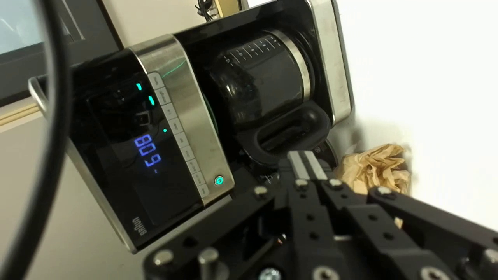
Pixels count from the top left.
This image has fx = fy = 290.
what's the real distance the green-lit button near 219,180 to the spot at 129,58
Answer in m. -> Straight line: 0.155 metres.
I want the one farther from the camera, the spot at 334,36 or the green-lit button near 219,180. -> Farther: the spot at 334,36
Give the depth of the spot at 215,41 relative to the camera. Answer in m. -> The depth is 0.367 metres.
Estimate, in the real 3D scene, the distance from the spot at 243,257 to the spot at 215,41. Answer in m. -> It's about 0.311 metres.
